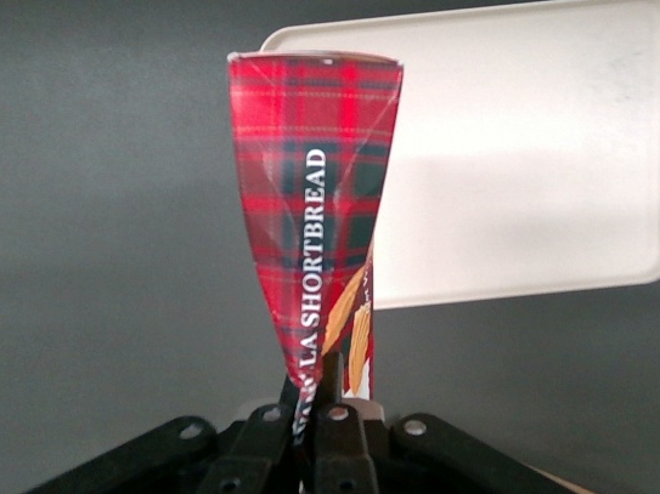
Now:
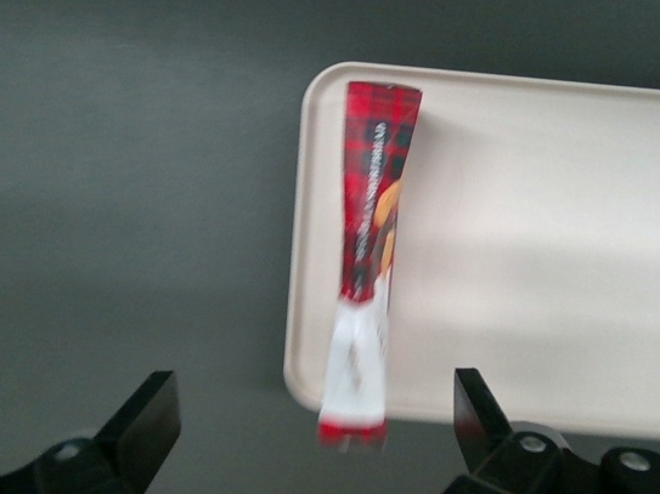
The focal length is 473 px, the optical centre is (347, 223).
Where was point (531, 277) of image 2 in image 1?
[469, 176]
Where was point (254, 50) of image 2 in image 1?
[207, 32]
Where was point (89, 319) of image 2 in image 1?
[117, 278]
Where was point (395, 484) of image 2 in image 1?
[392, 370]
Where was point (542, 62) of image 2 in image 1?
out of view
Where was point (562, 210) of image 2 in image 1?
[483, 116]
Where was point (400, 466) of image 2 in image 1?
[393, 354]
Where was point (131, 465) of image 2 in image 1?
on the gripper
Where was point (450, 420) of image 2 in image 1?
[425, 308]
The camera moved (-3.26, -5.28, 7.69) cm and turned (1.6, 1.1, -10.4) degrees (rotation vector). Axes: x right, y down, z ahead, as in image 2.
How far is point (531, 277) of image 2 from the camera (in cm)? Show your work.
In image 1: (469, 176)
Lens distortion: small
Corrected for the turn = (469, 176) rotated by (-1.6, -1.1, 10.4) degrees = (464, 211)
Shift in x = 464 - 531 = -67 px
Pixels from centre = 464 - 347 = 117 px
Depth = (focal length × move right - pixels from centre × move ahead) / shift = (473 × (-3.26) - 117 × 7.69) / (-67) = (-1541.98 - 899.73) / (-67) = -2441.71 / (-67) = 36.4 cm
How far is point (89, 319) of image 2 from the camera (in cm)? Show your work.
In image 1: (117, 278)
Lens distortion: small
Corrected for the turn = (117, 278) rotated by (-1.6, -1.1, 10.4) degrees = (98, 248)
Shift in y = 248 - 319 = -71 px
Pixels from centre = 248 - 223 = 25 px
Depth = (focal length × move down - pixels from centre × move ahead) / shift = (473 × (-5.28) - 25 × 7.69) / (-71) = (-2497.44 - 192.25) / (-71) = -2689.69 / (-71) = 37.9 cm
